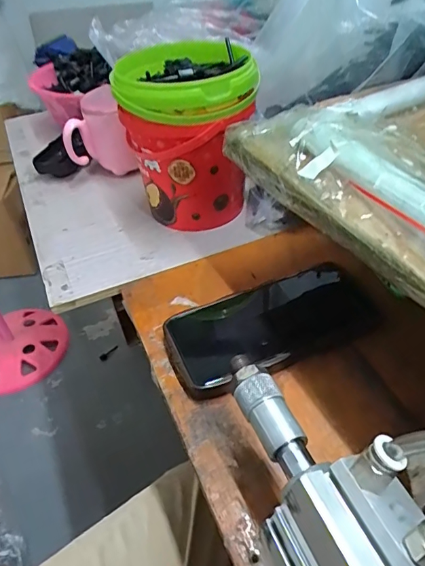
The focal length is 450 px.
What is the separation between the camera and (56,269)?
0.45 m

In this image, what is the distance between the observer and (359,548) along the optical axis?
0.17 metres

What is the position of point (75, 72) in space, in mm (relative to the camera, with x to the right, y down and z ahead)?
(-189, -291, 623)

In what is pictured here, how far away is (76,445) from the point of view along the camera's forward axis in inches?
44.91

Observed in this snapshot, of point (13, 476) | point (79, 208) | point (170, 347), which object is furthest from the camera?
point (13, 476)

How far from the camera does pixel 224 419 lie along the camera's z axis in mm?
311

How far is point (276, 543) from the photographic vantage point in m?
0.19

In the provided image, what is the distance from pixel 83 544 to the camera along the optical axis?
16.06 inches

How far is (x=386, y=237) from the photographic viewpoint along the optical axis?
22.8cm

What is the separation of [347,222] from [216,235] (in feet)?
0.78

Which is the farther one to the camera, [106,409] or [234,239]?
[106,409]

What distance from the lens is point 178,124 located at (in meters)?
0.39

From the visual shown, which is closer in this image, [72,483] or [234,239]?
[234,239]

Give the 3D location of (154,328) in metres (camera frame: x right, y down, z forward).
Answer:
(-0.048, 0.038, 0.375)

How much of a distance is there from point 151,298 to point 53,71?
46.2 centimetres

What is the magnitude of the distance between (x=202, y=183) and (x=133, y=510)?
318 millimetres

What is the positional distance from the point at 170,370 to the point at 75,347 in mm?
1038

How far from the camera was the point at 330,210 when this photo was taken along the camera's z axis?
0.839 feet

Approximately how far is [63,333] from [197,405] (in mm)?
1079

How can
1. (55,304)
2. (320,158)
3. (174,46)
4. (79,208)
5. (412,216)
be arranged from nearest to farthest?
(412,216), (320,158), (55,304), (174,46), (79,208)

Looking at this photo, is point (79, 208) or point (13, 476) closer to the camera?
point (79, 208)

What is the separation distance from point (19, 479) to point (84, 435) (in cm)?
19.1

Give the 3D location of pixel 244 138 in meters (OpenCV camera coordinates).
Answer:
(0.023, -0.105, 0.328)
